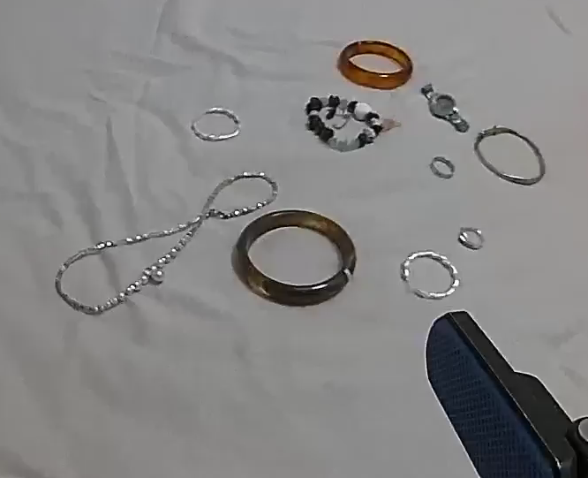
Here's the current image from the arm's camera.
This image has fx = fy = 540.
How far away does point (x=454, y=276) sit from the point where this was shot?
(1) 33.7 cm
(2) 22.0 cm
(1) 33.7 cm
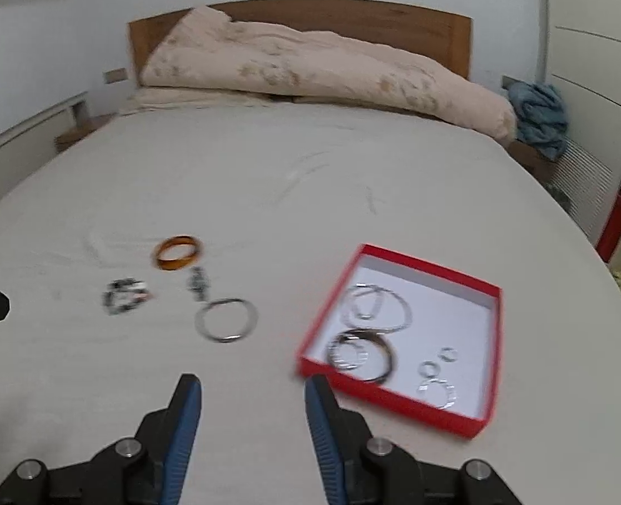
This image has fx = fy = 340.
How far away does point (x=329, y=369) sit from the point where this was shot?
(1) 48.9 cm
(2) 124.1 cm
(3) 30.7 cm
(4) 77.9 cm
(3) 30.7 cm
